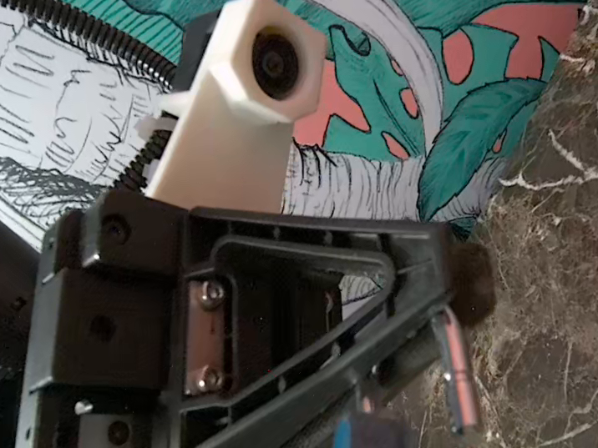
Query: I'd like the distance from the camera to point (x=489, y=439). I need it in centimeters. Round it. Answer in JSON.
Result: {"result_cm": 39}
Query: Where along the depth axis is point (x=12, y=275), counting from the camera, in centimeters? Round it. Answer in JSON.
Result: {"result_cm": 21}
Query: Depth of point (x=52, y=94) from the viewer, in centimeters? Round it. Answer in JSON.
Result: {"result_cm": 55}
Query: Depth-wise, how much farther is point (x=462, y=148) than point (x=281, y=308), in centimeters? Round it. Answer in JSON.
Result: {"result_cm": 43}
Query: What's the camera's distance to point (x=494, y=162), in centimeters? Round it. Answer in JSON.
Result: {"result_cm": 59}
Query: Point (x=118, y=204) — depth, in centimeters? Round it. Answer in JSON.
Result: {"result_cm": 15}
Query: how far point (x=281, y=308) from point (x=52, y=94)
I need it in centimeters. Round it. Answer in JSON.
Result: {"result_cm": 47}
